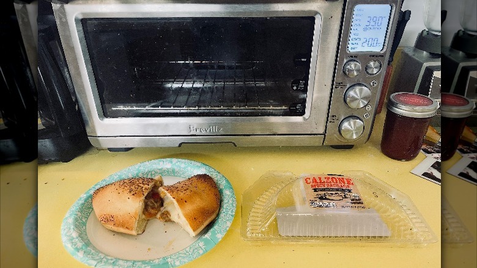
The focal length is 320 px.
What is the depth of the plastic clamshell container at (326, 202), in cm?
53.4
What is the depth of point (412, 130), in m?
0.70
